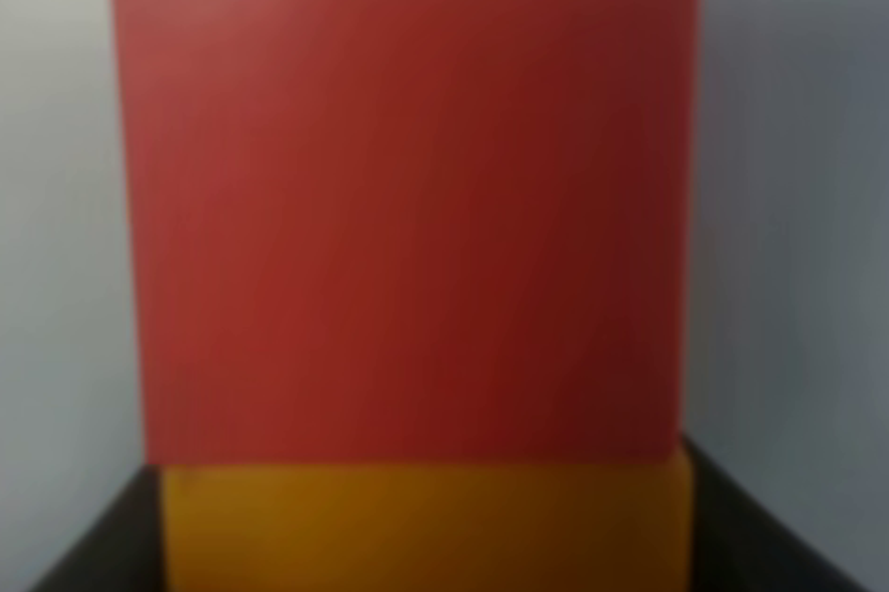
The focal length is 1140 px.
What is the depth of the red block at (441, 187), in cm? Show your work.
Real size ≈ 4.2 cm
Endpoints: (129, 189), (686, 186)
Size in the image = sqrt((686 - 129)^2 + (189 - 186)^2) = 557 px
Depth = focal length * real size / size in the image = 1140 * 4.2 / 557 = 8.6 cm
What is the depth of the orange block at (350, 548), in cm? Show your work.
Real size ≈ 4.1 cm
Endpoints: (166, 548), (688, 548)
Size in the image = 688 - 166 = 522 px
Depth = focal length * real size / size in the image = 1140 * 4.1 / 522 = 9.0 cm
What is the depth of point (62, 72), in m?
0.12
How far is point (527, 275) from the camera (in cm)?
8.6
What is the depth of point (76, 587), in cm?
9.2
